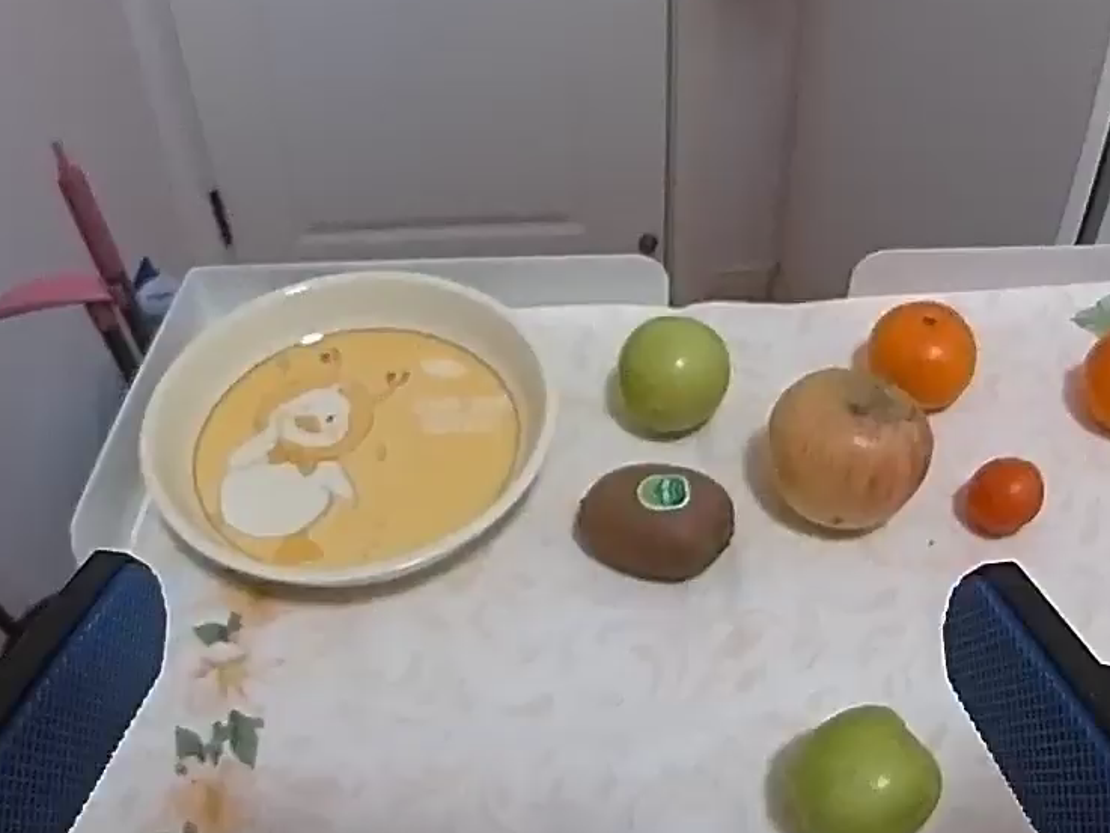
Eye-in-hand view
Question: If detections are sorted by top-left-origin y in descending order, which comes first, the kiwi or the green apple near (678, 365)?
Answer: The kiwi.

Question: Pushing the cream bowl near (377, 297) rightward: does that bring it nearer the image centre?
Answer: Yes.

